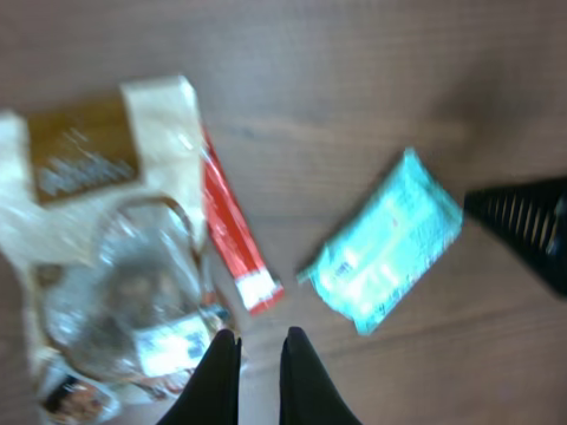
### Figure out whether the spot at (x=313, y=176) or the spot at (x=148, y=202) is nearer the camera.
The spot at (x=148, y=202)

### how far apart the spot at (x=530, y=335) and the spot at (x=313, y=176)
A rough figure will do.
28 centimetres

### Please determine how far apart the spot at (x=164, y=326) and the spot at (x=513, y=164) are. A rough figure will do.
32 centimetres

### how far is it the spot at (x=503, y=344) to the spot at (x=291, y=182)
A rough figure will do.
27 centimetres

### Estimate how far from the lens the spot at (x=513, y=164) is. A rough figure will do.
35 centimetres

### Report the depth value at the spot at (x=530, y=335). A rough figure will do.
39 centimetres

